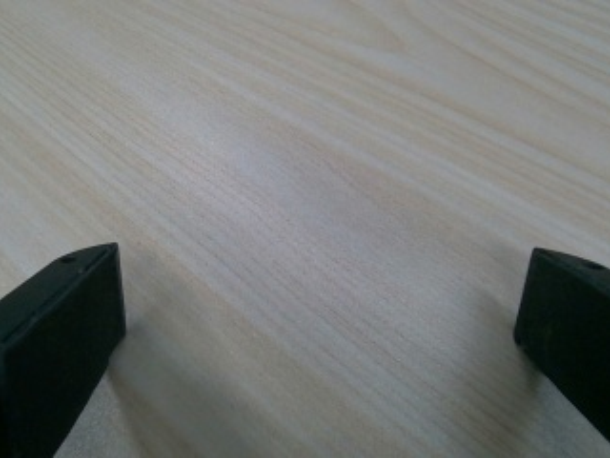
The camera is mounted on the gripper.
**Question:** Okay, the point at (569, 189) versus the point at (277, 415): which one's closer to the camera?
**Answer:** the point at (277, 415)

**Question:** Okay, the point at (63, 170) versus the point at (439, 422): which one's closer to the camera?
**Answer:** the point at (439, 422)

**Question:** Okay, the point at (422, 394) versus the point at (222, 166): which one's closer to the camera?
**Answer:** the point at (422, 394)

